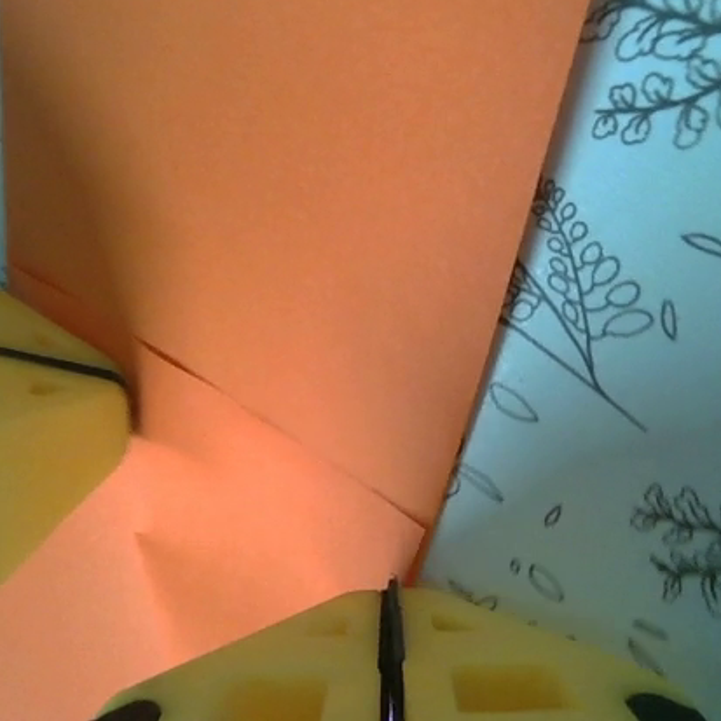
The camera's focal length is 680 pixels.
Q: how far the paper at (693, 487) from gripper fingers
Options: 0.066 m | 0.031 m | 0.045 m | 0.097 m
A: 0.045 m
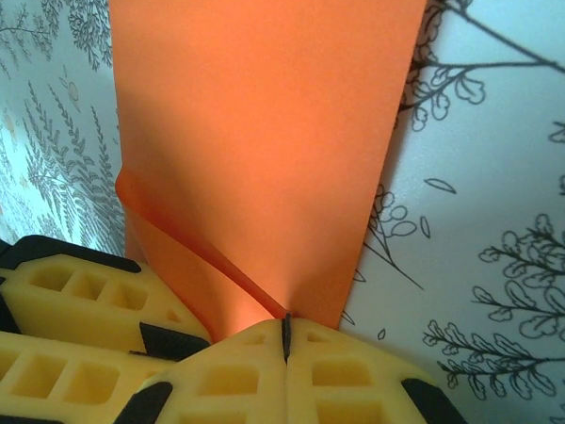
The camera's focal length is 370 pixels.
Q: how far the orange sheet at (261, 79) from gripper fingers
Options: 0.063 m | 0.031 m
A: 0.063 m
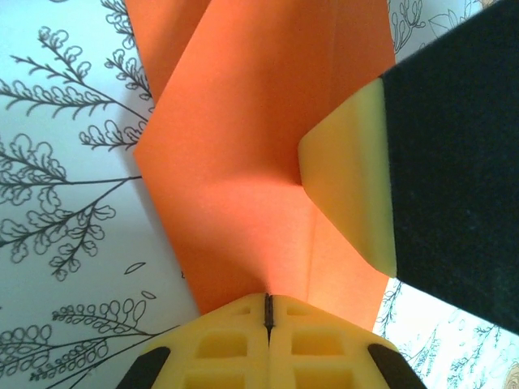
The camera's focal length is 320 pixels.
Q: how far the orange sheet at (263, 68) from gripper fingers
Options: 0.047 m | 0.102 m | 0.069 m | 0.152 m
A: 0.069 m
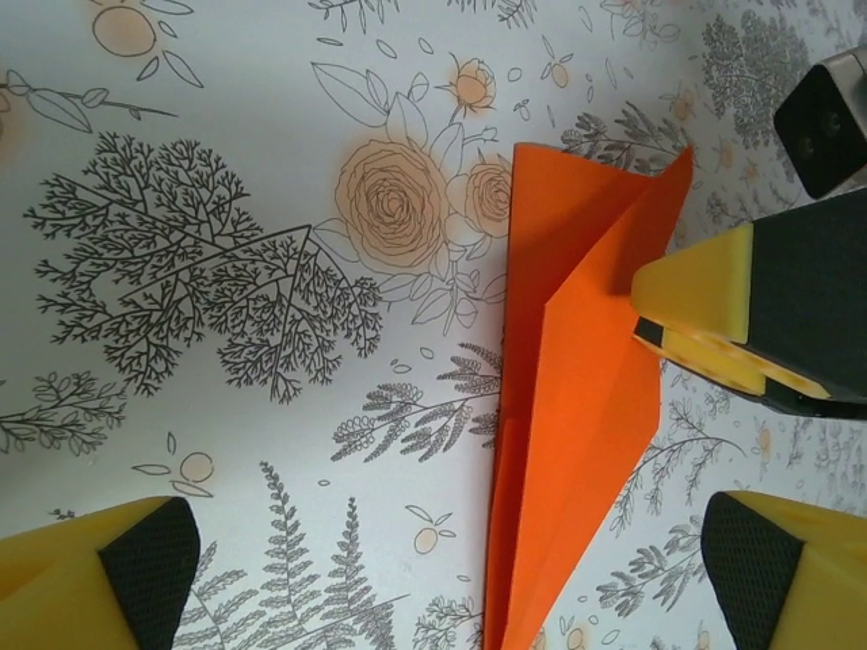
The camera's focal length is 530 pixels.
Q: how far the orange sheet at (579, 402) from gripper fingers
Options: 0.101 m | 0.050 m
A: 0.101 m
